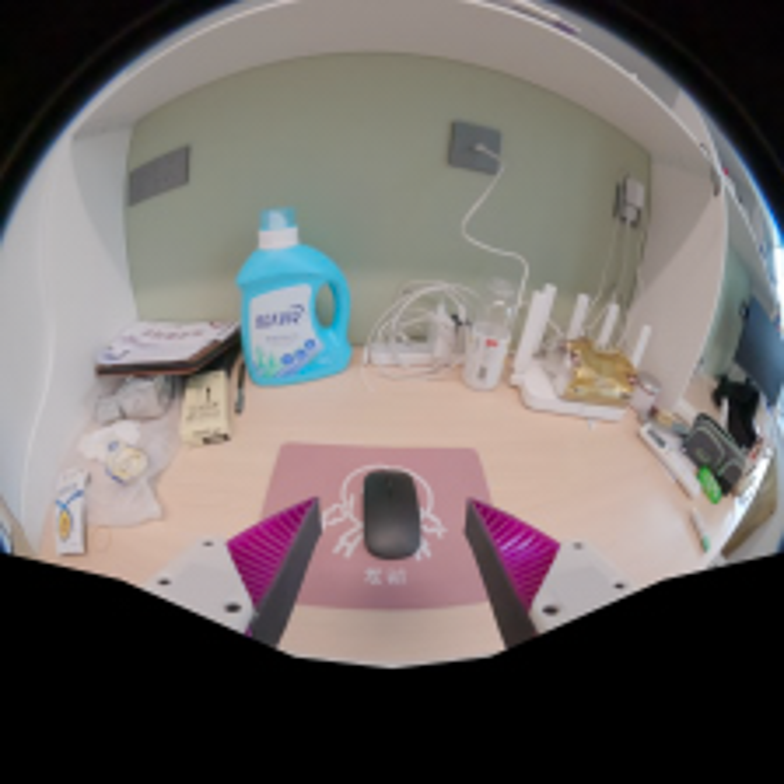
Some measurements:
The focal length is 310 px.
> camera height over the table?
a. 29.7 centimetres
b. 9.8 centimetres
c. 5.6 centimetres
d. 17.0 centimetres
a.
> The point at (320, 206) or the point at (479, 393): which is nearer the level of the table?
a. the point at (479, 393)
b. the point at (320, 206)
a.
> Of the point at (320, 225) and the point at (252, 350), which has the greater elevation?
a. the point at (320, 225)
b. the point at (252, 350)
a.
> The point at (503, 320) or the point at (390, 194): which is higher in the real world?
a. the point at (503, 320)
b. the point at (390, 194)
b.
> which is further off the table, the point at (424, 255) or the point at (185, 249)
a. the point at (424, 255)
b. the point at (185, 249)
b.
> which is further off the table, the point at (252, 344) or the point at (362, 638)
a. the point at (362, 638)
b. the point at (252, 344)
b.
